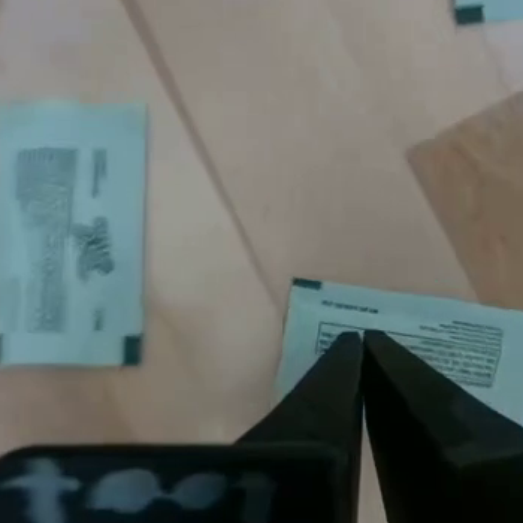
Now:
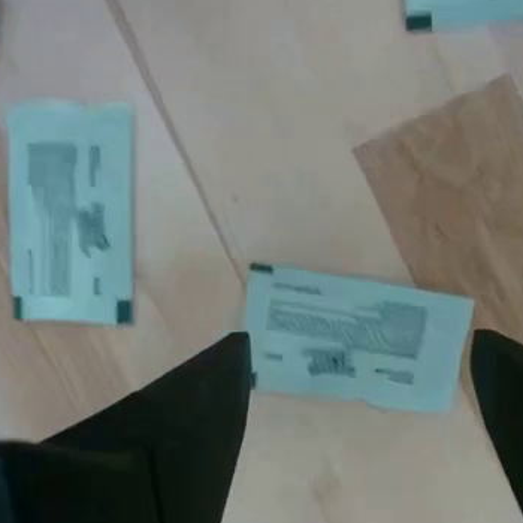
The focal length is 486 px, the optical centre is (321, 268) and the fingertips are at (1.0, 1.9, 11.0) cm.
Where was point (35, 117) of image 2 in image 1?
[26, 119]
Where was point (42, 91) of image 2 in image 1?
[36, 90]
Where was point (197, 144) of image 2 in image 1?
[223, 148]
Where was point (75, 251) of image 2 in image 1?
[71, 277]
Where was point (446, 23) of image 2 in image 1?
[497, 17]
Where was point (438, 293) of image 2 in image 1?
[513, 311]
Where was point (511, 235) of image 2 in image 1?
out of view
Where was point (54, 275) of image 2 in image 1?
[44, 307]
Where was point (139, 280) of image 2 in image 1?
[151, 310]
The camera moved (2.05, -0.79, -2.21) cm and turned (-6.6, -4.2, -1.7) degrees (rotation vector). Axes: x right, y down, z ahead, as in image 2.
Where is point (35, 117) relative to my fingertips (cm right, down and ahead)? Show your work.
Same point in image 1: (26, 119)
Lens distortion: small
Without the rotation = (26, 119) rotated by (6.6, 4.2, 1.7) degrees = (67, 54)
Disparity in y = 54 - 117 = -63 px
Pixels from centre = 54 - 268 = -214 px
Depth = (focal length * move down - pixels from centre * move ahead) / disparity = (486 * (-0.79) - (-214) * (-2.21)) / (-63) = (-383.94 - 472.94) / (-63) = -856.88 / (-63) = 13.6 cm
Right of the camera = (x - centre x) * depth / focal length = (35 - 321) * 13.6 / 486 = -8.0 cm
Down from the camera = (y - centre y) * depth / focal length = (117 - 268) * 13.6 / 486 = -4.2 cm
Offset = (right, down, depth) - fingertips = (-8.0, -4.2, 13.6) - (1.0, 1.9, 11.0) = (-9.0, -6.1, 2.6) cm
Is that point where the fingertips would close? no
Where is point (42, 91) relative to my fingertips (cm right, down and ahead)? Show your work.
Same point in image 1: (36, 90)
Lens distortion: small
Without the rotation = (36, 90) rotated by (6.6, 4.2, 1.7) degrees = (75, 24)
Disparity in y = 24 - 91 = -67 px
Pixels from centre = 24 - 268 = -244 px
Depth = (focal length * move down - pixels from centre * move ahead) / disparity = (486 * (-0.79) - (-244) * (-2.21)) / (-67) = (-383.94 - 539.24) / (-67) = -923.18 / (-67) = 13.8 cm
Right of the camera = (x - centre x) * depth / focal length = (42 - 321) * 13.8 / 486 = -7.9 cm
Down from the camera = (y - centre y) * depth / focal length = (91 - 268) * 13.8 / 486 = -5.0 cm
Offset = (right, down, depth) - fingertips = (-7.9, -5.0, 13.8) - (1.0, 1.9, 11.0) = (-8.9, -6.9, 2.8) cm
Is that point where the fingertips would close? no
